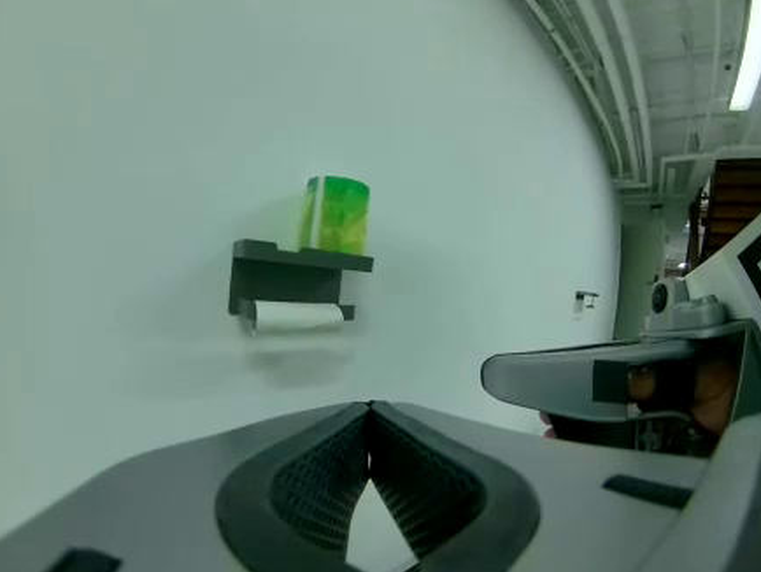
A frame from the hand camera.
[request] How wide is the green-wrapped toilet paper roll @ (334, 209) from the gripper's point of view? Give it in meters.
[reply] I'd put it at 0.08 meters.
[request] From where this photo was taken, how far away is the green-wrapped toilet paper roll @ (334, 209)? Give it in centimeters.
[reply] Maybe 32 centimeters.
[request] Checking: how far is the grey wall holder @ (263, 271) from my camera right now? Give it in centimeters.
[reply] 36 centimeters, roughly.
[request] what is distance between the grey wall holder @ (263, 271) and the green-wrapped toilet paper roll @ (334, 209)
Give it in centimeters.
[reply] About 14 centimeters, straight-line.
